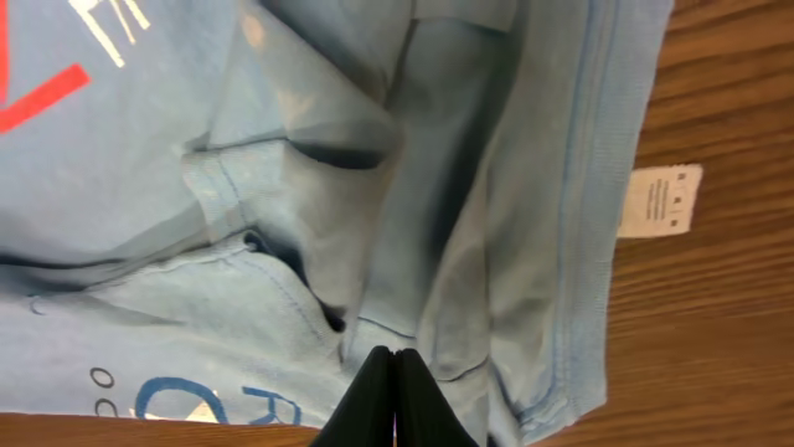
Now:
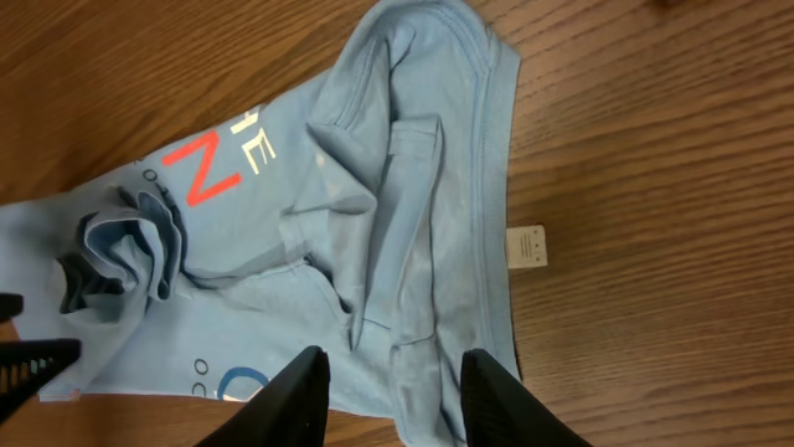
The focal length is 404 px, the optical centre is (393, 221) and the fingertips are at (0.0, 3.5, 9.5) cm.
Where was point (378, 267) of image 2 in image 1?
[383, 234]
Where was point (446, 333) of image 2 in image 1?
[502, 343]
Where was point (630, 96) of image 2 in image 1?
out of view
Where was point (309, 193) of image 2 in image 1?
[238, 106]
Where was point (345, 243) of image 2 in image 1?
[330, 220]
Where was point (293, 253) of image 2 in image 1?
[222, 225]
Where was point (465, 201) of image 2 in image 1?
[561, 121]
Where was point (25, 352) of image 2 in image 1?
out of view
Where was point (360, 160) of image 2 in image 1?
[350, 32]
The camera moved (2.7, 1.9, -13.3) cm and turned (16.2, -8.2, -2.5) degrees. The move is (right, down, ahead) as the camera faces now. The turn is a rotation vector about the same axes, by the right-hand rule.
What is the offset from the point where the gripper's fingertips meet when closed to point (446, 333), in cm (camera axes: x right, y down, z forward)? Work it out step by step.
In image 1: (502, 343)
Lens distortion: small
Corrected for the turn = (502, 343) rotated by (-16.2, 8.2, 2.5) degrees = (580, 503)
Parallax in y = 503 - 333 = 170 px
Pixels from centre = 503 - 221 = 282 px
Depth = (focal length × move down - pixels from centre × move ahead) / parallax = (404 × 1.9 - 282 × (-13.3)) / 170 = (767.6 - (-3750.6)) / 170 = 4518.2 / 170 = 26.6 cm
Right of the camera = (x - centre x) × depth / focal length = (446 - 393) × 26.6 / 404 = 3.5 cm
Down from the camera = (y - centre y) × depth / focal length = (333 - 221) × 26.6 / 404 = 7.4 cm
From the fingertips = (right, down, depth) - fingertips = (3.5, 7.4, 26.6) - (0.0, 3.5, 9.5) = (3.5, 3.9, 17.1) cm
Would the fingertips close on that exact spot? no
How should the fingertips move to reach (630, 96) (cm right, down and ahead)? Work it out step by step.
In image 1: out of view, so can't triangulate
Depth by eye ≈ 22.2 cm
Right of the camera ≈ 13.2 cm
Down from the camera ≈ -7.0 cm
From the fingertips = (right, down, depth) - fingertips = (13.2, -7.0, 22.2) - (0.0, 3.5, 9.5) = (13.2, -10.5, 12.7) cm
Would the fingertips close on that exact spot? no
